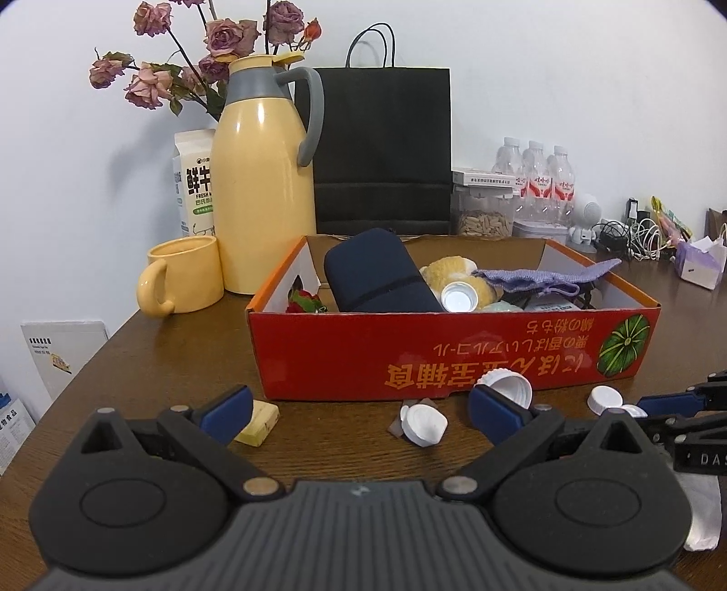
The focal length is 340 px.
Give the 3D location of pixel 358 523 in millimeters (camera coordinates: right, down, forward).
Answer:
(-1, 37, 49)

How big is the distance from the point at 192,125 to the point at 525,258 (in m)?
0.643

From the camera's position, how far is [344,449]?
0.196 meters

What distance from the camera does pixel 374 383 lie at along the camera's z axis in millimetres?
226

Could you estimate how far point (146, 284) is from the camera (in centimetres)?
31.6

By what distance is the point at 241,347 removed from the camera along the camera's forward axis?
310 millimetres

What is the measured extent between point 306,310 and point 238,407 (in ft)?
0.405

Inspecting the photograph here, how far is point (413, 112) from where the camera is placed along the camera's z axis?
0.478 metres

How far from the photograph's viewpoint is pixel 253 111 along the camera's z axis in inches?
13.68

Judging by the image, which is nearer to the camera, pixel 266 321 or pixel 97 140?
pixel 266 321

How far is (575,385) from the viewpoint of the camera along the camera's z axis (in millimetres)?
234

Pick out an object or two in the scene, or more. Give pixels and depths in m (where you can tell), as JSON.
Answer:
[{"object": "small white lid", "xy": [425, 425], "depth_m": 0.198}, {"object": "navy pouch", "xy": [382, 277], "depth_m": 0.266}, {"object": "yellow block", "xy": [259, 423]}, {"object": "large white cap", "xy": [511, 389]}, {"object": "red cardboard box", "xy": [455, 346], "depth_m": 0.211}, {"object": "yellow thermos", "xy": [264, 182], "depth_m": 0.373}]

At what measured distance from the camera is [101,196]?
576 mm

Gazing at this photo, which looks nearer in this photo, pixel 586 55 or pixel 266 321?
pixel 266 321

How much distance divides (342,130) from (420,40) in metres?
0.280

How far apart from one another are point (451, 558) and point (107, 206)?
845mm

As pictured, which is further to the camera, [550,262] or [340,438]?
[550,262]

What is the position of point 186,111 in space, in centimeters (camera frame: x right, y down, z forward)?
(-35.1, -38.5, 53.4)
